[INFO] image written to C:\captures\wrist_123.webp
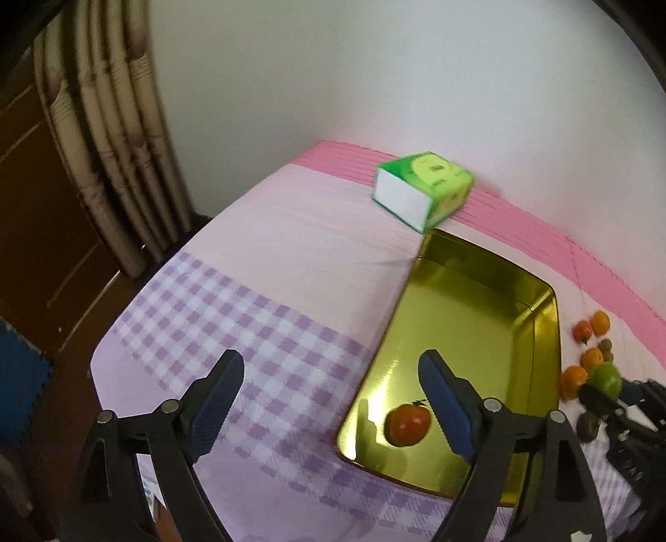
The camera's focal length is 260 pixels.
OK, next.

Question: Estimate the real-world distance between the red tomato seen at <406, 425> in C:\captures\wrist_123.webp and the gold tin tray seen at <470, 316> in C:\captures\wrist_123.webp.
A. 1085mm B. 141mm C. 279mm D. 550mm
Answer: B. 141mm

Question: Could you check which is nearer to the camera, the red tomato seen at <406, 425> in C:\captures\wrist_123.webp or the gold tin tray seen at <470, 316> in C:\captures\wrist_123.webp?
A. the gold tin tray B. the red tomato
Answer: B. the red tomato

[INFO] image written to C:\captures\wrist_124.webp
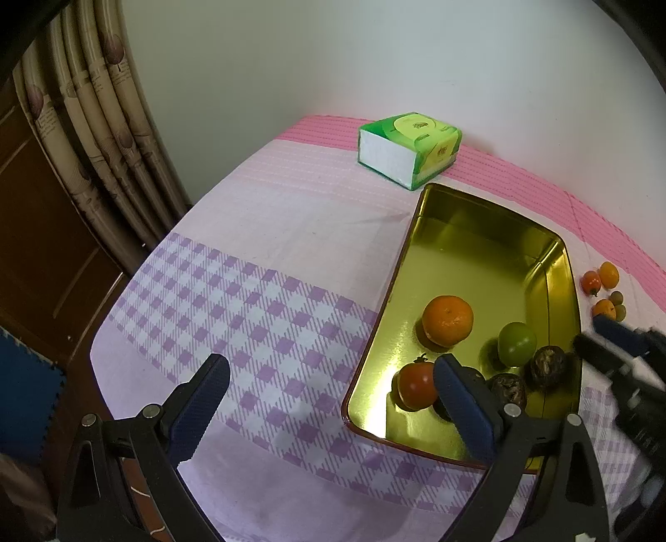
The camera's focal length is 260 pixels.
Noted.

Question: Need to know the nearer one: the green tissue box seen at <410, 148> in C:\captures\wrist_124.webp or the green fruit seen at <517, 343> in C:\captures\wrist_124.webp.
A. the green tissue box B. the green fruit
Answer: B. the green fruit

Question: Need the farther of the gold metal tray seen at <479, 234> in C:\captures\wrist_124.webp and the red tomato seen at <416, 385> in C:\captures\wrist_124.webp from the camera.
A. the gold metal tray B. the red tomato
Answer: A. the gold metal tray

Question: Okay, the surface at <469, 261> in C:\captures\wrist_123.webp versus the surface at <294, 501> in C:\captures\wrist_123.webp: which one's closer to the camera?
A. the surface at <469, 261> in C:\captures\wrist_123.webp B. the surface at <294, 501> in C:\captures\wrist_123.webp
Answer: B. the surface at <294, 501> in C:\captures\wrist_123.webp

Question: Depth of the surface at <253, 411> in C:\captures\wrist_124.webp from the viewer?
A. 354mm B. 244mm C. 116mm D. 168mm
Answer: D. 168mm

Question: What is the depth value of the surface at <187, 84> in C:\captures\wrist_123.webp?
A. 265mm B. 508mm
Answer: B. 508mm

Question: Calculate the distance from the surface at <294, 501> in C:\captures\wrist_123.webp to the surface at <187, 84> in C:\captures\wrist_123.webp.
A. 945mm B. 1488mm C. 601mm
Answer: A. 945mm

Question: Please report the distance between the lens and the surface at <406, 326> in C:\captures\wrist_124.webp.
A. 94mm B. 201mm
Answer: B. 201mm

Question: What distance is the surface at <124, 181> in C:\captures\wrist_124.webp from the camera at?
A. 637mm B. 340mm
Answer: A. 637mm

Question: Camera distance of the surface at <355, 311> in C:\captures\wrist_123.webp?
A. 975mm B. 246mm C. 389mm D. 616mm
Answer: B. 246mm

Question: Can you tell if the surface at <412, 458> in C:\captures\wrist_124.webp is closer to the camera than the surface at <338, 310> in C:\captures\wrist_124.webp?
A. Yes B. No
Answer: A. Yes

